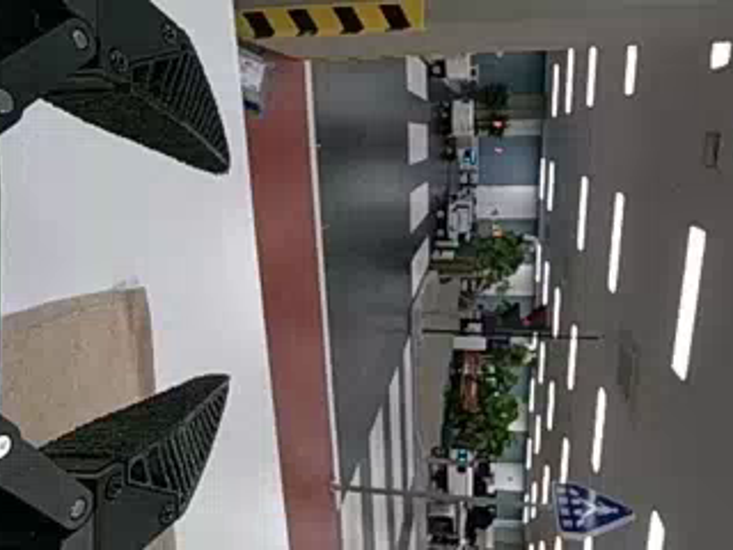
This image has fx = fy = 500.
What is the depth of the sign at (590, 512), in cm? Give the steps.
Actual size ~ 46.3 cm
Opposite edges: (557, 512), (631, 512)
Size in the image = 631 - 557 = 74 px
Depth = focal length * actual size / size in the image = 500 * 46.3 / 74 = 312.8 cm
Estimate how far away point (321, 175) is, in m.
3.347
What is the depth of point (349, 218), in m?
4.000
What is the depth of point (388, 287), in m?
5.434
